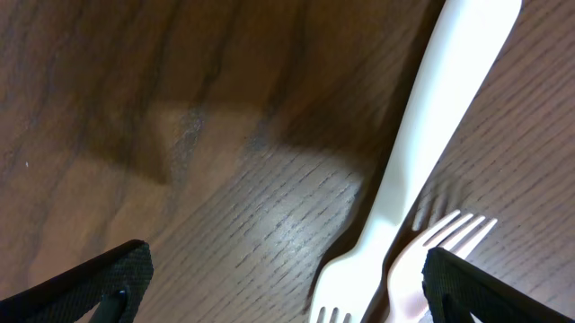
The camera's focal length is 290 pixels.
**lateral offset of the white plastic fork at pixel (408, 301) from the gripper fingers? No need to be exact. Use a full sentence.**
The lateral offset of the white plastic fork at pixel (408, 301) from the gripper fingertips is 2in to the right.

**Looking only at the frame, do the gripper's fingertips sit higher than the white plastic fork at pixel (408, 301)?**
Yes.

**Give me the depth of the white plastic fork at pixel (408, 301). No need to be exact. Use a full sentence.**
In this image, the depth of the white plastic fork at pixel (408, 301) is roughly 5in.

